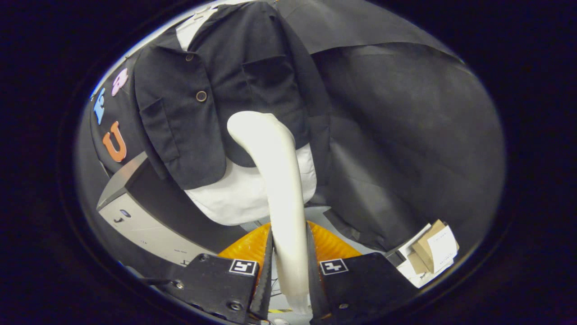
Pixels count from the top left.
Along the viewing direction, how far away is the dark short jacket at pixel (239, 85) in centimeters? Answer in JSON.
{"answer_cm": 18.8}
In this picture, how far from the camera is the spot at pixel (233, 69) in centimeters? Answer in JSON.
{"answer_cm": 16.7}
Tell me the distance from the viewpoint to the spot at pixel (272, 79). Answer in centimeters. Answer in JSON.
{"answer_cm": 20.2}
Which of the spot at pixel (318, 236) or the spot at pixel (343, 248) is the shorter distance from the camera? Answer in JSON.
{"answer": "spot at pixel (343, 248)"}
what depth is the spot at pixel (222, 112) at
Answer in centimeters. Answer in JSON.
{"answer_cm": 20.0}
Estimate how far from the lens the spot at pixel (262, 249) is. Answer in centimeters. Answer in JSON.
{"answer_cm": 8.8}
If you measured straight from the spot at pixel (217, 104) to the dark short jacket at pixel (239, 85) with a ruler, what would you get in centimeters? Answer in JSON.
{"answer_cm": 4.9}
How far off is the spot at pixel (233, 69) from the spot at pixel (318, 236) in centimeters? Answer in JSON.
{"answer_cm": 27.6}
